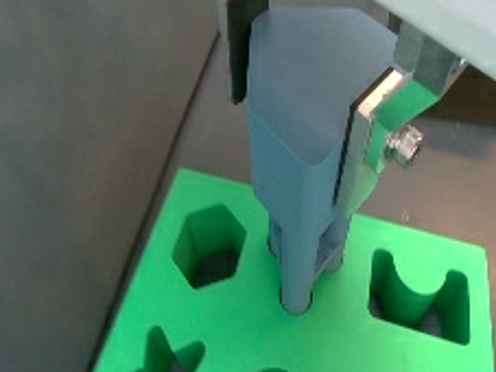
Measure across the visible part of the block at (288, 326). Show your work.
Real size ≈ 23.5 cm
Edge pixels: (114, 326), (490, 326)
Size in the image = 490 - 114 = 376 px
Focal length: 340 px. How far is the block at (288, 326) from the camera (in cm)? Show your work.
Distance from the camera = focal length × real size / size in the image = 340 × 23.5 / 376 = 21.2 cm
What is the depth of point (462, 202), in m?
0.307
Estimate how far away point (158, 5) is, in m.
0.372
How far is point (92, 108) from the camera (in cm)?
29.8
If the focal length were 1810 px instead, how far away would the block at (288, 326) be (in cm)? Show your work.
Distance from the camera = focal length × real size / size in the image = 1810 × 23.5 / 376 = 113.1 cm
